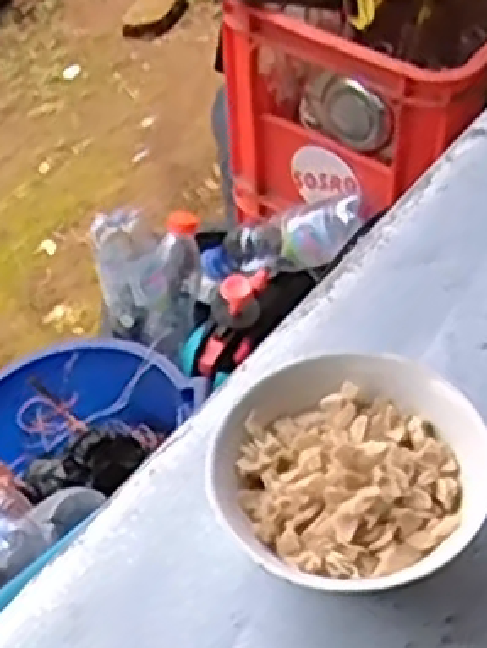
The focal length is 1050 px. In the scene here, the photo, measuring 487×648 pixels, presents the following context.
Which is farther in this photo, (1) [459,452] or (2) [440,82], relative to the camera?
(2) [440,82]

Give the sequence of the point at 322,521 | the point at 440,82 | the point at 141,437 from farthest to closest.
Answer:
the point at 141,437
the point at 440,82
the point at 322,521

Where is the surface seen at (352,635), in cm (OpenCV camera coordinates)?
(6.0, 17.0, 56.0)

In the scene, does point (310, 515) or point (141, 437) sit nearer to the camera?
point (310, 515)

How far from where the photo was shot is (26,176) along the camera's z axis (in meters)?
2.208

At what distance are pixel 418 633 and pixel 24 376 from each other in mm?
603

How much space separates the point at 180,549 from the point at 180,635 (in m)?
0.054

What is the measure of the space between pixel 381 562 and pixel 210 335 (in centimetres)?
58.2

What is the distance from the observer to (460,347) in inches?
27.14

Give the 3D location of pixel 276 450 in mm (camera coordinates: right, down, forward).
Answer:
(19, 73, 597)

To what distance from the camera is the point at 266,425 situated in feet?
2.002

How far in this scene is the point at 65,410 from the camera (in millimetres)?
1065

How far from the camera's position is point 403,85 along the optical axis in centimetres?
96.2

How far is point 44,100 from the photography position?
2.409m

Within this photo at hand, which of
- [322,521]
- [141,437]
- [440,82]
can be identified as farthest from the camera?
[141,437]

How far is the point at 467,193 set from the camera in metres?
0.775

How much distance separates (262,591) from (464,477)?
0.129m

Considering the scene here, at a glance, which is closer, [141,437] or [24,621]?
[24,621]

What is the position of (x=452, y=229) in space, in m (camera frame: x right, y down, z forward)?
(0.147, -0.065, 0.750)

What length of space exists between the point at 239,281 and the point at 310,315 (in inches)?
15.10

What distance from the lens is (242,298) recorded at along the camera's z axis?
1.089 metres

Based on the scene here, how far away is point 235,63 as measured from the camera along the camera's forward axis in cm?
109.6

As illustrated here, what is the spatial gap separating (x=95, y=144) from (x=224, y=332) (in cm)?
127.9
